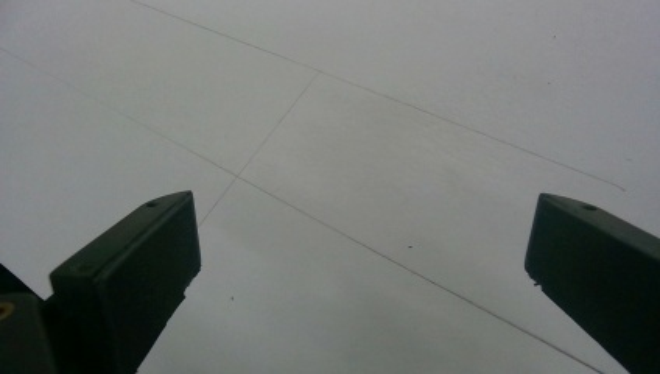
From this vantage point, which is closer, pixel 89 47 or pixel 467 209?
pixel 467 209

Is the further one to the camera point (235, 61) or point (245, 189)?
point (235, 61)

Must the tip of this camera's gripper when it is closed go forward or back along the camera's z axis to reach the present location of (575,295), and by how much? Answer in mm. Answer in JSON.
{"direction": "back", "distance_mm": 39}

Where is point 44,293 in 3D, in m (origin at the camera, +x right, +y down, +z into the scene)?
(-0.153, 0.058, 0.181)

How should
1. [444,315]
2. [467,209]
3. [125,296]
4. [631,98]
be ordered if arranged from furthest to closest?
[631,98] → [467,209] → [444,315] → [125,296]

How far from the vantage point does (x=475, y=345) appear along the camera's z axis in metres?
0.153

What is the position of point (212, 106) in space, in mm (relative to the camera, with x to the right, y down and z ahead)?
(-79, -54, 228)

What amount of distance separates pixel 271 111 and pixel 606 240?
191 millimetres

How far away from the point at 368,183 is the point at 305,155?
42 millimetres

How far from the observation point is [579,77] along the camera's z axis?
0.212 m

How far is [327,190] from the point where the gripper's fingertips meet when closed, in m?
0.082

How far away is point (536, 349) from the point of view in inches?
5.92

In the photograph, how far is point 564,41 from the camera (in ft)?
0.740

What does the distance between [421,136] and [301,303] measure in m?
0.117

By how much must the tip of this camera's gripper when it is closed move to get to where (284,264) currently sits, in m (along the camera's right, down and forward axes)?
(-0.033, 0.034, 0.065)

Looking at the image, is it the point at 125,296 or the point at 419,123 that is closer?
the point at 125,296

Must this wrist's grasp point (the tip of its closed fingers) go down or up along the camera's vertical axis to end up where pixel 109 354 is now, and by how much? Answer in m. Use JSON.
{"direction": "down", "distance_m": 0.023}

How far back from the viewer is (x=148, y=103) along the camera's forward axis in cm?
23.5

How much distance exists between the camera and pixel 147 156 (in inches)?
8.47

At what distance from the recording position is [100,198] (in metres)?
0.205

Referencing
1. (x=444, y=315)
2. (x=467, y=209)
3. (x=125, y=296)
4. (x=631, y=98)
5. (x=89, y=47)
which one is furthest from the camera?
(x=89, y=47)

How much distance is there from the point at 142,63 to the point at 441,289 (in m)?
0.257

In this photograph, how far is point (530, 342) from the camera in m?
0.152

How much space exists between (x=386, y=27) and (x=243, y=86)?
0.368ft

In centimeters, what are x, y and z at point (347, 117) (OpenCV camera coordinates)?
(1.2, -4.4, 21.4)

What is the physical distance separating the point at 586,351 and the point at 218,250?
0.595 ft

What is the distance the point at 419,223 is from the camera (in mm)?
180
